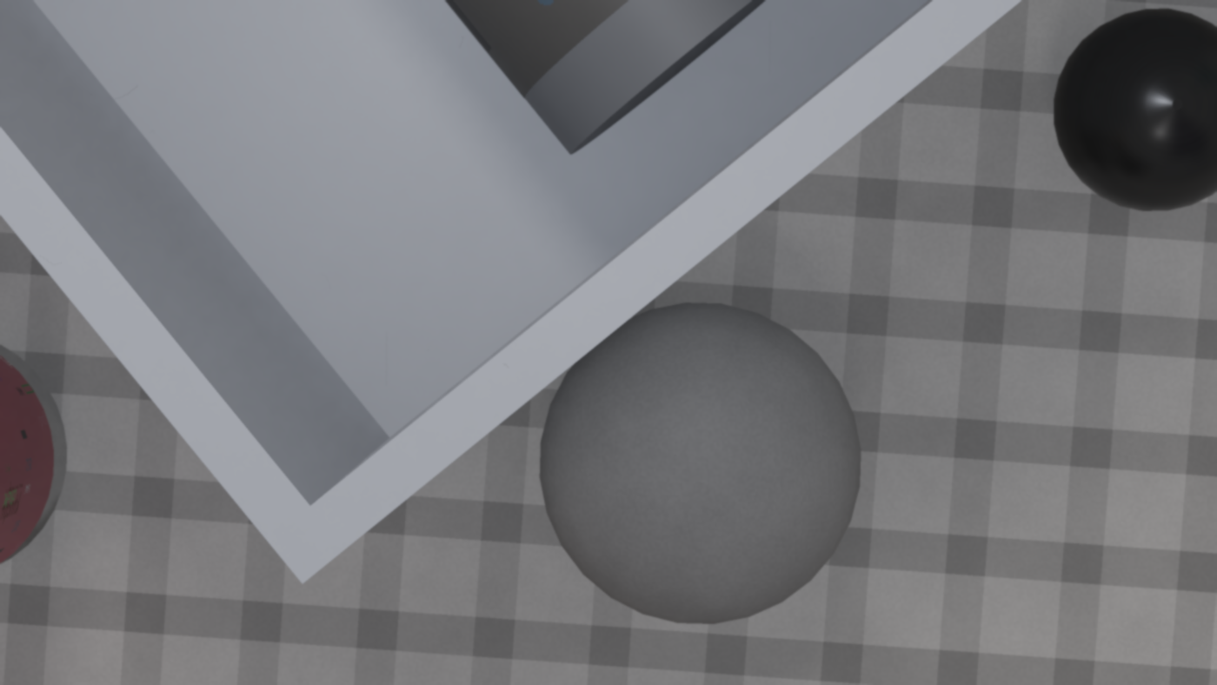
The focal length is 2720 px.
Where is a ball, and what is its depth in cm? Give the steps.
Pixel: (1142, 109)
Endpoints: (1135, 11), (1135, 209)
Size in pixels = 209 - 11 = 198 px
Physical size: about 4.1 cm
Distance = focal length * physical size / size in pixels = 2720 * 4.1 / 198 = 56.3 cm
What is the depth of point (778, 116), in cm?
59.4
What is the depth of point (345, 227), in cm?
59.4
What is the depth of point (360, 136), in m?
0.593
